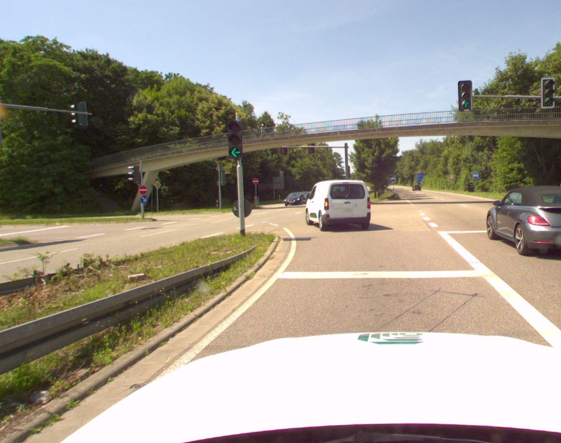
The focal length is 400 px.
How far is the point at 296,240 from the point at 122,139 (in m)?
44.3

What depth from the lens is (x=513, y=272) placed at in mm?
6099

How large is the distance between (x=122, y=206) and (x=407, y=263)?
4711 cm

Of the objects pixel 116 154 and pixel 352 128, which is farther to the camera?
pixel 116 154

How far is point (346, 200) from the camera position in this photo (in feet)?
44.6

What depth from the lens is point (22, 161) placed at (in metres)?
47.2

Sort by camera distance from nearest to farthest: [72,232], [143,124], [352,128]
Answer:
[72,232] → [352,128] → [143,124]

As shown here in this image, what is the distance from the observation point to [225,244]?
11.1m

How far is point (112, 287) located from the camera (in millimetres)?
6656

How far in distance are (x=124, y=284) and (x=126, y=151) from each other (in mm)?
49065

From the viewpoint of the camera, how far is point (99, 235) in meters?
20.9

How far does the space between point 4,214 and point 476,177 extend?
50.7 meters

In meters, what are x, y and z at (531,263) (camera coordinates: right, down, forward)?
(4.72, 0.85, 6.76)

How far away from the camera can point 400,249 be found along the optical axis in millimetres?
9249

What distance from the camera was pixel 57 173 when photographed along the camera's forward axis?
46601 mm

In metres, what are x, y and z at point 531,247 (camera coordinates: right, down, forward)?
(5.09, 0.60, 7.28)

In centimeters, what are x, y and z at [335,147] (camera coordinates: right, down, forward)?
(532, -689, 3773)

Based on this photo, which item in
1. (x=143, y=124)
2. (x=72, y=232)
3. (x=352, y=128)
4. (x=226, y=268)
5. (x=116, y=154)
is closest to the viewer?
(x=226, y=268)

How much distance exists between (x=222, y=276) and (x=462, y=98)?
46.9ft

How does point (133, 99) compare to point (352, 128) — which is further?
point (133, 99)

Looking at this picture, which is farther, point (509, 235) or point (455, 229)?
point (455, 229)

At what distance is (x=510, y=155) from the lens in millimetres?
36928

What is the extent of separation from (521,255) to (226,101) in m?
54.7
